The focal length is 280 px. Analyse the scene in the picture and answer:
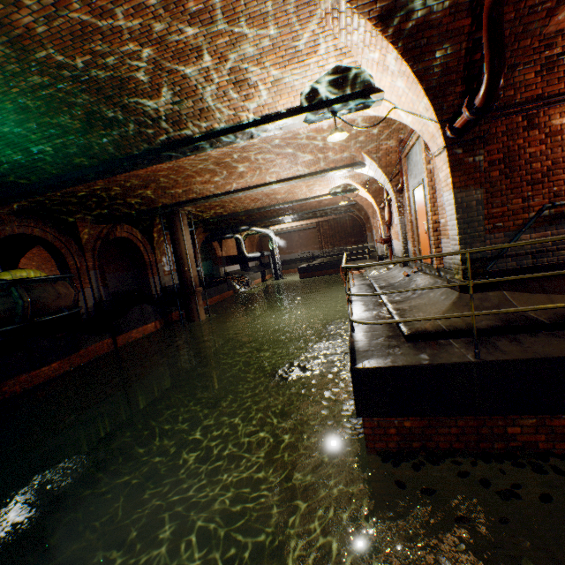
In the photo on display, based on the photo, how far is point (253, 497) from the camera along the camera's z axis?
8.29 meters

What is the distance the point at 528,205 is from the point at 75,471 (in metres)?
14.3

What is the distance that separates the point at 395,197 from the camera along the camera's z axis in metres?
10.1

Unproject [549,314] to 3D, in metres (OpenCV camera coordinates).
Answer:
(3.89, 0.47, 4.11)

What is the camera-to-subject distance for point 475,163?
4848 millimetres

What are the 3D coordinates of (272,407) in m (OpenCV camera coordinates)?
(-0.46, 5.69, 12.88)

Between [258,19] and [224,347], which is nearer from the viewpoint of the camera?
[258,19]

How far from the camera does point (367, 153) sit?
9203 millimetres

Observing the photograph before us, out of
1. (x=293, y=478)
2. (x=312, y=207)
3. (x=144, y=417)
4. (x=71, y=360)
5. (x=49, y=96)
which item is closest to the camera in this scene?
(x=49, y=96)

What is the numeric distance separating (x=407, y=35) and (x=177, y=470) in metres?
12.9

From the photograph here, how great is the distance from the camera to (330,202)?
19562mm

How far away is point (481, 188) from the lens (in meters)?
4.90

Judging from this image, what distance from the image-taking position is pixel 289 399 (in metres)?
13.6

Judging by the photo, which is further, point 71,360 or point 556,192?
point 71,360

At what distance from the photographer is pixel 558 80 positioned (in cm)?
465

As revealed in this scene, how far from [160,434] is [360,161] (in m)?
13.3

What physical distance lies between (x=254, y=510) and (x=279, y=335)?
17.0 meters

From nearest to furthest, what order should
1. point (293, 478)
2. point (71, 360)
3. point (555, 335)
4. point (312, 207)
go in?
point (555, 335) → point (293, 478) → point (71, 360) → point (312, 207)

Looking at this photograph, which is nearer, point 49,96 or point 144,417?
point 49,96

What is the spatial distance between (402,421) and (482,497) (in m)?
1.35

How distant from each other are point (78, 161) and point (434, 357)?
8328 millimetres

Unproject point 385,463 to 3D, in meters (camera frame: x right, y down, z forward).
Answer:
(1.39, 2.46, 3.83)

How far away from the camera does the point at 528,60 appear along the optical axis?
470 cm
